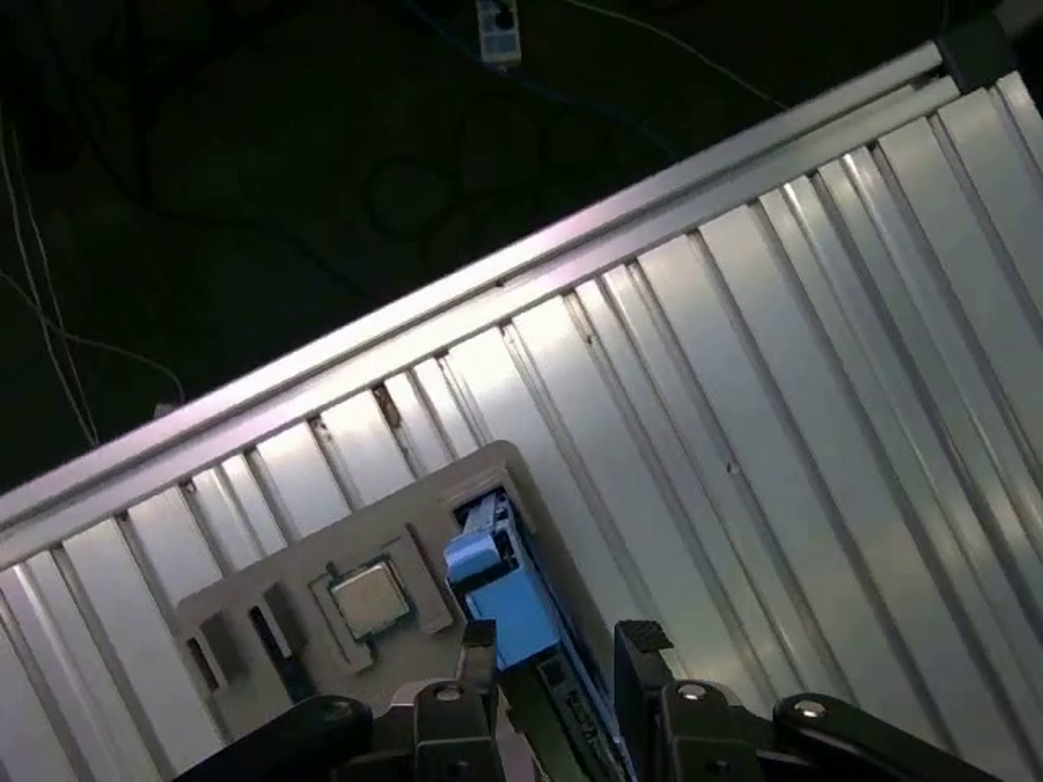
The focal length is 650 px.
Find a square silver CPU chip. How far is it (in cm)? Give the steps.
Location: (370, 601)
Endpoints: (356, 572), (384, 627)
Apparent size = √((384 - 356)² + (627 - 572)²) = 62 px
Actual size ≈ 3.3 cm
Distance = focal length × actual size / apparent size = 650 × 3.3 / 62 = 34.6 cm
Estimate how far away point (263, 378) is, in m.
0.360
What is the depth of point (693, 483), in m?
0.367
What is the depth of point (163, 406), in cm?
119.1
